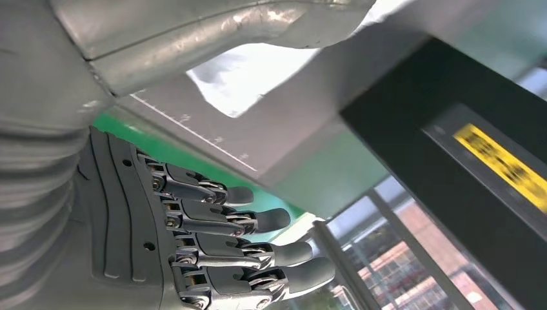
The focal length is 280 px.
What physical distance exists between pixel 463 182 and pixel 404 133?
0.07 m

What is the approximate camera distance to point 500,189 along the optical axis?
24.5cm

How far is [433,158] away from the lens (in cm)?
28.0

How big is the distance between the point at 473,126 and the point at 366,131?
103 millimetres

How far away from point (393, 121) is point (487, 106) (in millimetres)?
87

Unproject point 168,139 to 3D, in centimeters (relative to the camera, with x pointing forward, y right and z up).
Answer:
(26.7, -10.0, 1.9)

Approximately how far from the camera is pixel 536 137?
24.7cm

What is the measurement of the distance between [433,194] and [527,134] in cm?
9.6

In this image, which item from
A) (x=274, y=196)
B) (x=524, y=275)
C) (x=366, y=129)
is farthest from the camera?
(x=274, y=196)

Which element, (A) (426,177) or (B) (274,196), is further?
(B) (274,196)

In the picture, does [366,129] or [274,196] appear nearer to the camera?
[366,129]

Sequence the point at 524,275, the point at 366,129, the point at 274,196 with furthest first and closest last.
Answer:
the point at 274,196, the point at 366,129, the point at 524,275

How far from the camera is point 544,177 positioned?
235mm

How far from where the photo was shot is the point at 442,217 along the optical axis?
0.26m

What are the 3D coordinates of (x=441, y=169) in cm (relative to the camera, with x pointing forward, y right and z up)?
(27.3, 16.7, -1.1)

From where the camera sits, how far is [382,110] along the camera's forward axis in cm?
32.3

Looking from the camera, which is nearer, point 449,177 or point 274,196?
point 449,177

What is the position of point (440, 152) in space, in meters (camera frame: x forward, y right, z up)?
(0.279, 0.170, 0.006)

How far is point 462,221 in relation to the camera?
0.25 metres

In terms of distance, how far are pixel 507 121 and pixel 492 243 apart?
115 mm

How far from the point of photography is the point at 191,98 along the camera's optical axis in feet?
0.79

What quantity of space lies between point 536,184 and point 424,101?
0.12 meters

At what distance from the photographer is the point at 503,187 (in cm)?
24.5
